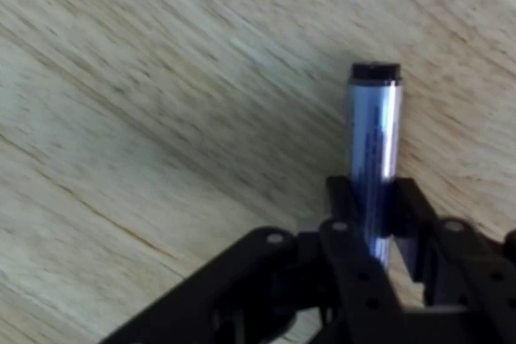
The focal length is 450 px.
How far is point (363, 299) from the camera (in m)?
0.091
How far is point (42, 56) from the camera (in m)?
0.171
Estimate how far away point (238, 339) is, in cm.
10.5
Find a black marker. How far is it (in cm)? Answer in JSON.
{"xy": [374, 122], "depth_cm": 15.3}
